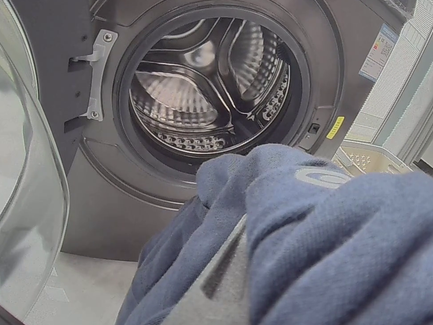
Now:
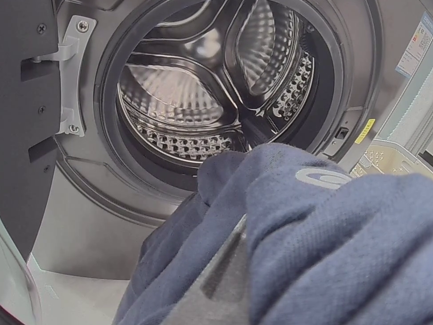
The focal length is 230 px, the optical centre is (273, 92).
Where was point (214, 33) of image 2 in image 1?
[209, 45]
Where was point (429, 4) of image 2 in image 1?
[387, 17]
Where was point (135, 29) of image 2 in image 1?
[146, 40]
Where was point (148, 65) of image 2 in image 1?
[152, 72]
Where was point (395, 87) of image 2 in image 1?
[359, 88]
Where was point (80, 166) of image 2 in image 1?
[96, 147]
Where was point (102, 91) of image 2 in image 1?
[120, 86]
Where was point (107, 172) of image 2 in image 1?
[118, 153]
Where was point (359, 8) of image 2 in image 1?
[320, 23]
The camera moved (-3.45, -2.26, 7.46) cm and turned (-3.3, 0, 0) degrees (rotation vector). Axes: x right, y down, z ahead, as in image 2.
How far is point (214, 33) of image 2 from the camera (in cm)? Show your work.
Same point in image 1: (209, 45)
Lens distortion: small
With the camera's turn undone = (209, 45) rotated by (3.3, 0, 0) degrees = (208, 31)
Shift in x = 208 - 214 = -6 px, too small to triangulate
Depth by eye ~ 48.9 cm
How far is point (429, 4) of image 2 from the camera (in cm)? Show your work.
Same point in image 1: (387, 17)
Lens distortion: too large to triangulate
Depth by eye ~ 31.4 cm
